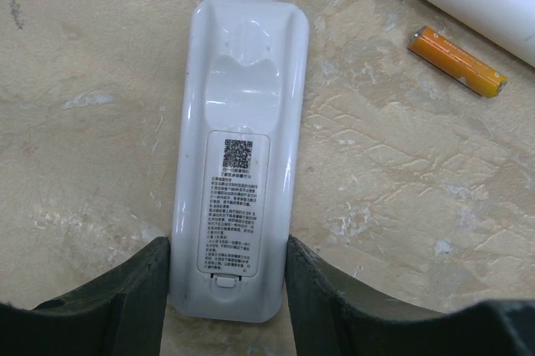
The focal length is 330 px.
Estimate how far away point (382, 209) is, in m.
0.15
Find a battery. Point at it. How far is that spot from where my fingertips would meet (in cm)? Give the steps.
Where the fingertips would meet: at (228, 247), depth ≈ 14.8 cm
Battery: at (431, 46), depth ≈ 13.9 cm
Forward = object depth - fingertip depth = 13.9 - 14.8 = -0.9 cm
Right of the fingertips ≈ 8.6 cm
Down from the fingertips ≈ -8.6 cm
Straight-line distance = √(forward² + right² + down²) = √((-0.9)² + 8.6² + (-8.6)²) = 12.2 cm
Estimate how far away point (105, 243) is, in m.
0.15
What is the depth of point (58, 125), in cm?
15.1
